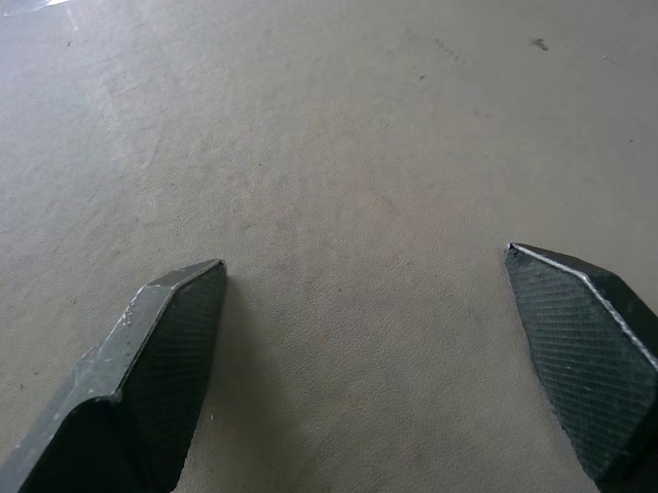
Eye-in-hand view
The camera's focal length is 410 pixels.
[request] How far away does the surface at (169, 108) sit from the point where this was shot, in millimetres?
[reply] roughly 143 millimetres
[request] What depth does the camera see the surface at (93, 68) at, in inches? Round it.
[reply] roughly 6 inches
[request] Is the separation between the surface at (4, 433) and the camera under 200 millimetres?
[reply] yes
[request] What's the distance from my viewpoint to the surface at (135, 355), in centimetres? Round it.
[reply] roughly 6 centimetres
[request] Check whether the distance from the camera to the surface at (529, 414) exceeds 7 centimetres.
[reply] yes
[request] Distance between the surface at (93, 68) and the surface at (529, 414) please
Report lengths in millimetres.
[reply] roughly 187 millimetres
